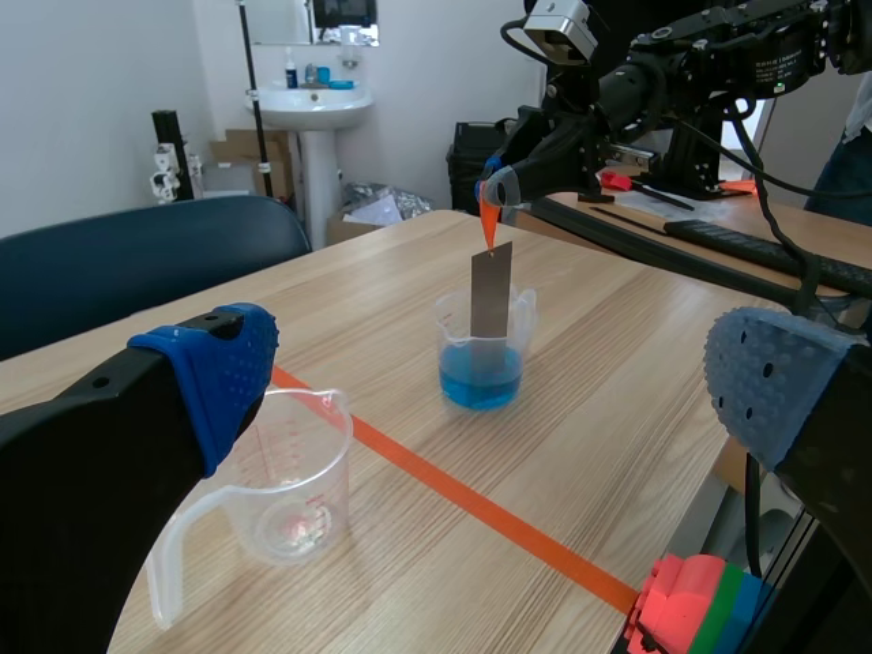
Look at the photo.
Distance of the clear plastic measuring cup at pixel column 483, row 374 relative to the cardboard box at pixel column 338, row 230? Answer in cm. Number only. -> 201
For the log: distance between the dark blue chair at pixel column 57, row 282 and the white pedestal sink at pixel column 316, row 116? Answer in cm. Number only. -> 186
